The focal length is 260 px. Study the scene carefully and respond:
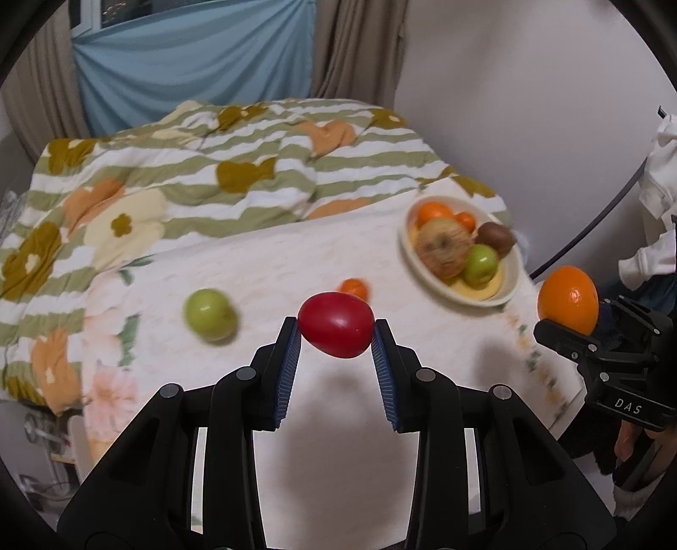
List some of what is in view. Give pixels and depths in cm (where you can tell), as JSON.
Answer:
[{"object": "small tangerine", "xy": [354, 288]}, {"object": "green apple", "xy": [210, 314], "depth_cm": 22.1}, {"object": "white bowl", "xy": [514, 274], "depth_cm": 31.7}, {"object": "red tomato", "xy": [336, 324], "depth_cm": 10.6}]

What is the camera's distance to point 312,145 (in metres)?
0.760

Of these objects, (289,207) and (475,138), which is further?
(475,138)

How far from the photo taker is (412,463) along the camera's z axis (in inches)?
7.56

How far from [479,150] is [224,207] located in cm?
92.6

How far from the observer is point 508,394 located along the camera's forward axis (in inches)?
2.39

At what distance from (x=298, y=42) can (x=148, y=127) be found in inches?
34.68

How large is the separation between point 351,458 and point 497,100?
106.3 centimetres

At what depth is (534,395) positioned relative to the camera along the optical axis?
0.234 meters

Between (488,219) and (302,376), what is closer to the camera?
(302,376)

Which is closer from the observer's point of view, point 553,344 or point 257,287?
point 553,344

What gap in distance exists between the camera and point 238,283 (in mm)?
294

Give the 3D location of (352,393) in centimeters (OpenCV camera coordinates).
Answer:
(1.6, 13.3, 23.5)

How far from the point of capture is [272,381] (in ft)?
0.254

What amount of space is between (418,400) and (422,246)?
243 mm

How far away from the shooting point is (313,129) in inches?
32.28

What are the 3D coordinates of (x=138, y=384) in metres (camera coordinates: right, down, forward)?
(-0.218, 0.137, 0.200)

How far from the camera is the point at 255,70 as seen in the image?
1.080m
